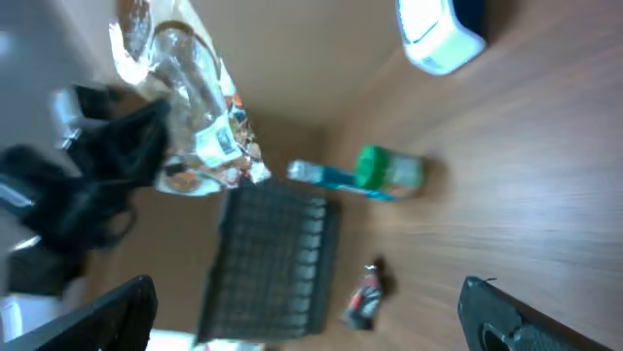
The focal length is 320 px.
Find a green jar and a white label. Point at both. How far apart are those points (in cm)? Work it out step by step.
Green jar: pixel (390, 171), depth ≈ 44.3 cm
White label: pixel (217, 145), depth ≈ 29.7 cm
Gap across the image ≈ 20.2 cm
Depth gap = 44.3 - 29.7 = 14.6 cm
Straight-line distance = √(gap across the image² + depth gap²) = √(20.2² + 14.6²) = 24.9 cm
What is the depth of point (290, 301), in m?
0.721
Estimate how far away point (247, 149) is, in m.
0.294
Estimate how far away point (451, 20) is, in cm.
37.0
